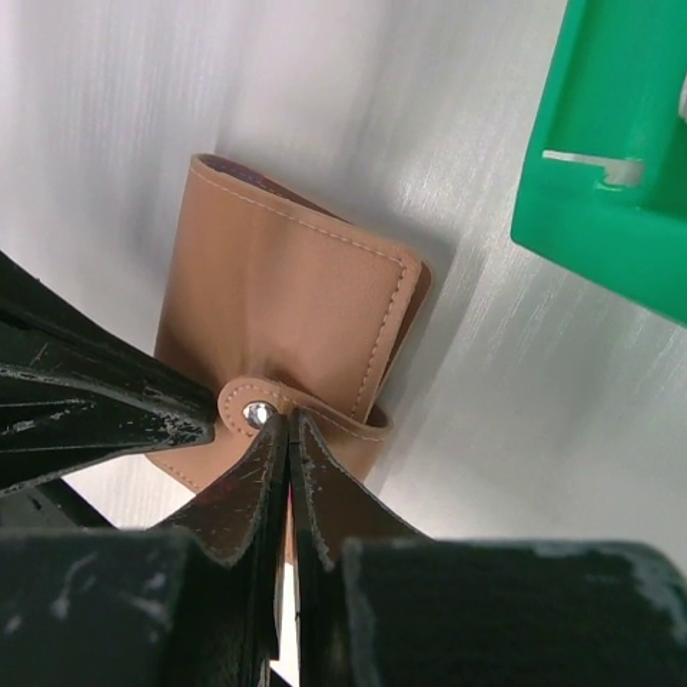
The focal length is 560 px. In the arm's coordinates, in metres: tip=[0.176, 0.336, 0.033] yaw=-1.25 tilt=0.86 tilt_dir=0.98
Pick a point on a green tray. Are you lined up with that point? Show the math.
Green tray: pixel (659, 221)
Spot straight below the gripper: (336, 402)
Offset right in the picture: about 0.079 m
Offset up in the picture: about 0.054 m
Picture right, in the arm's axes = (cos(yaw), sin(yaw)) = (cos(-1.25), sin(-1.25)) = (0.315, -0.949)
Picture up, in the arm's axes = (-sin(yaw), cos(yaw)) = (0.949, 0.315)
Move = offset right * picture right + offset up * picture up = 0.079 * (0.315, -0.949) + 0.054 * (0.949, 0.315) = (0.076, -0.058) m
New position = tip + move = (0.176, 0.336) + (0.076, -0.058) = (0.252, 0.278) m
Length of the move = sqrt(0.076^2 + (-0.058)^2) = 0.096 m
Lined up (within 0.02 m)? 0.096 >= 0.02, so no
